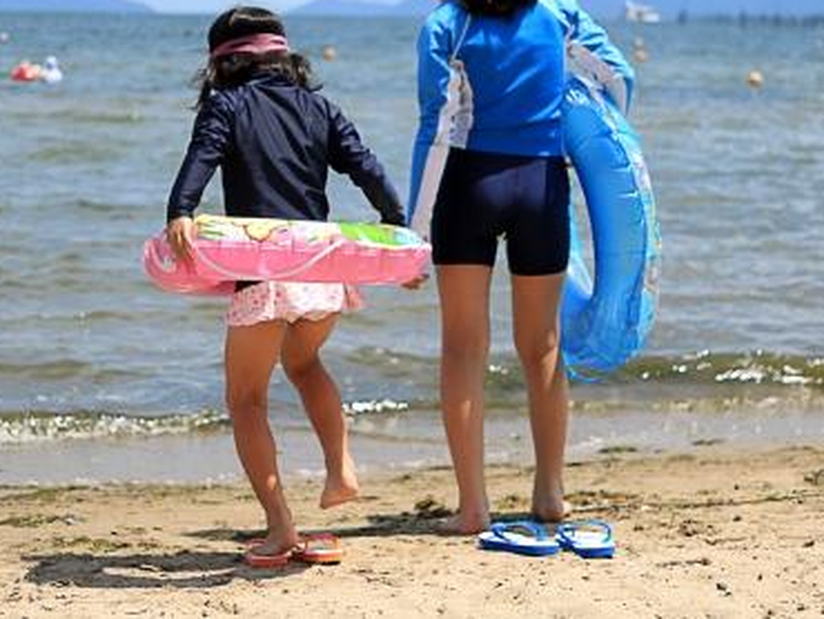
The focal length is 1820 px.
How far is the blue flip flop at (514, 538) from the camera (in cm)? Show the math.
Edges: (479, 534), (561, 546)
Real span ~ 24.7 cm
Span in pixels = sqrt((561 - 479)**2 + (546 - 534)**2) = 83 px
Distance = focal length * real span / span in pixels = 1820 * 24.7 / 83 = 541.6 cm
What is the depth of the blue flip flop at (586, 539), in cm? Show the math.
Edges: (557, 538), (615, 539)
Real span ~ 17.1 cm
Span in pixels = sqrt((615 - 557)**2 + (539 - 538)**2) = 58 px
Distance = focal length * real span / span in pixels = 1820 * 17.1 / 58 = 536.6 cm
